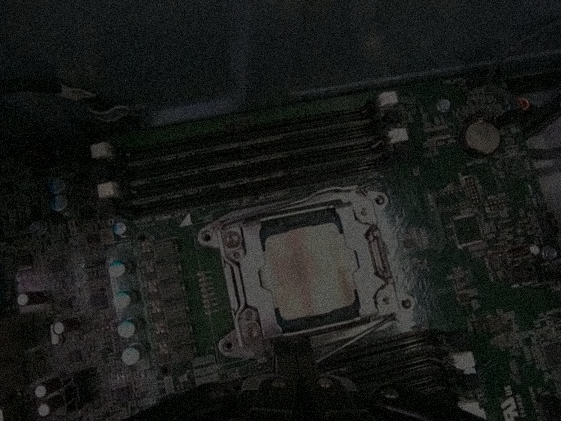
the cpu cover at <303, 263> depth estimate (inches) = 7.3
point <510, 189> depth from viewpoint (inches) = 8.4
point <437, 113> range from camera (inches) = 8.5
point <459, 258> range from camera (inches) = 8.0
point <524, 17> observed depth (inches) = 7.0
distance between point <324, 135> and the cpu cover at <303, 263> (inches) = 2.8
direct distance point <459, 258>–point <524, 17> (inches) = 4.8
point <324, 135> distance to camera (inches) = 8.0
